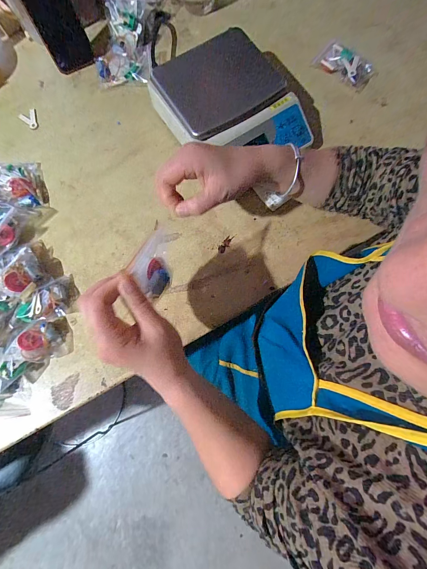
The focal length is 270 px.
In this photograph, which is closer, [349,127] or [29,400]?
[29,400]

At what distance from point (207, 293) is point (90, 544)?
1.091m

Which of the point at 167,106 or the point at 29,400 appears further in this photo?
the point at 167,106

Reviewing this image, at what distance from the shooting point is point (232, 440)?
31.8cm

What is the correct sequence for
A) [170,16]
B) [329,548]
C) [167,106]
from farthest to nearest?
[170,16] → [167,106] → [329,548]

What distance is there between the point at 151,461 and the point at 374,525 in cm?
103.5

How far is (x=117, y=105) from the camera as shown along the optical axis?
0.516 metres

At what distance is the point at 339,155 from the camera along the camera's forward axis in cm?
36.6

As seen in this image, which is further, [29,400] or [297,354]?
[29,400]

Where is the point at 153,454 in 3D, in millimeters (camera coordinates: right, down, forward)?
(-225, 641, 1017)

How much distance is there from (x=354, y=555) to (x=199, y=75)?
0.652 meters

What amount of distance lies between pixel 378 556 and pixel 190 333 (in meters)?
0.302

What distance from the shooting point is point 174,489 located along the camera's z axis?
0.966 meters

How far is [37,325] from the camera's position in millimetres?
409

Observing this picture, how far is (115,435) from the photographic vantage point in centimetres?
103.0

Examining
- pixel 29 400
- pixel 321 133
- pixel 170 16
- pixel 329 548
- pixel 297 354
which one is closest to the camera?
pixel 329 548

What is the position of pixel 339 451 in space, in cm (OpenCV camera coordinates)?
(10.4, 13.7, 22.2)

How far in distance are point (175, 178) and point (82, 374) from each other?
0.311m

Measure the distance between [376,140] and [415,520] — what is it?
1.863 feet

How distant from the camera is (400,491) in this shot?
0.546 feet

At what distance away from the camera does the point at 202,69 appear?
48.0 centimetres

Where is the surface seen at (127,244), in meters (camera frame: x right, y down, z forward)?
(-0.144, -0.066, 0.449)

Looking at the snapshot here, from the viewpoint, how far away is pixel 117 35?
526mm
